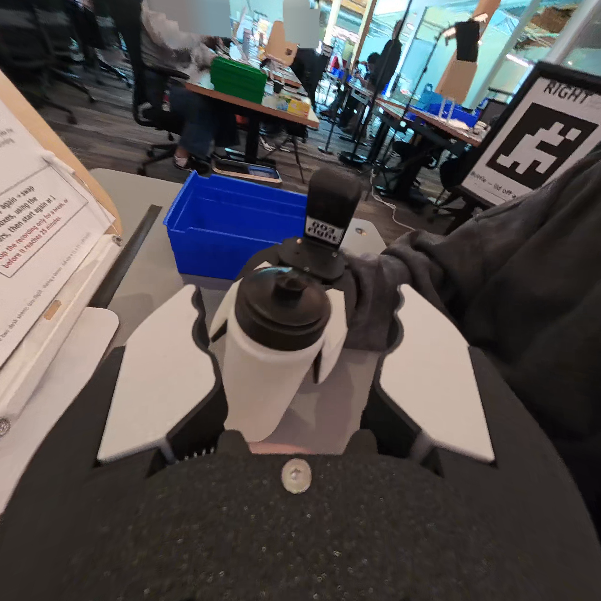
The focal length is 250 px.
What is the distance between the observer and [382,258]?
1.482 ft

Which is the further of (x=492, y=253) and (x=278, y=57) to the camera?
(x=278, y=57)

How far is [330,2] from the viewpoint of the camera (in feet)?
15.651

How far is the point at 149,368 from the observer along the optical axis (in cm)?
7.6

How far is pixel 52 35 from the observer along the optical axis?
2.212m

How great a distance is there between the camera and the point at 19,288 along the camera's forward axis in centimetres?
18.5

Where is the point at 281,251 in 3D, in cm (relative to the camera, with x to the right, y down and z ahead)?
(-2.0, -5.0, 25.9)

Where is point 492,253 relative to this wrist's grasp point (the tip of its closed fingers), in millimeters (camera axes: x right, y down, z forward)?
(348, -75, 312)

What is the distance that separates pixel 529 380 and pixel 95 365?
0.579 m

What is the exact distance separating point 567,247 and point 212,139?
205.7 centimetres

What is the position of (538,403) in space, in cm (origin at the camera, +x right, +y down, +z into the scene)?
(33.6, 14.5, 35.6)

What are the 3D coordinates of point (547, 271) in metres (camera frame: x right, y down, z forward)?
(0.365, -0.043, 0.373)

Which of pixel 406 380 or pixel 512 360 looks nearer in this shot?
pixel 406 380

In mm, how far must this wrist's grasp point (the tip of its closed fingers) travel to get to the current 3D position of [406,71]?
6561

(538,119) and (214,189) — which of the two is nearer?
(214,189)

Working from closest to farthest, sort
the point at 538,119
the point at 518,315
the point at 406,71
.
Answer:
1. the point at 518,315
2. the point at 538,119
3. the point at 406,71

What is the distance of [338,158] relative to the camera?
3.670 m

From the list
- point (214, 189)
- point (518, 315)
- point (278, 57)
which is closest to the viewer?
point (518, 315)

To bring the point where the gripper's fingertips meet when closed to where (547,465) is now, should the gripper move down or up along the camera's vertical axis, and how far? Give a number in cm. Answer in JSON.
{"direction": "down", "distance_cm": 4.5}

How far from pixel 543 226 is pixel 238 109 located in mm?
1680

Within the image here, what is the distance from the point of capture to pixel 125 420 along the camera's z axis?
6.2 centimetres

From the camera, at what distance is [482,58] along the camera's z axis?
4.196 m

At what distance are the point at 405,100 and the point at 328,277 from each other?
555.6 cm

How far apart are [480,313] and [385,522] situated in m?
0.537

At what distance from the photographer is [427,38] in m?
4.720

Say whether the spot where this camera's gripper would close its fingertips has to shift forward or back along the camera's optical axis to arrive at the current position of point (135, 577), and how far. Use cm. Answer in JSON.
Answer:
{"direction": "back", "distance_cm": 10.5}

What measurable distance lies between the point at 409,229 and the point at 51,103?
3.503 meters
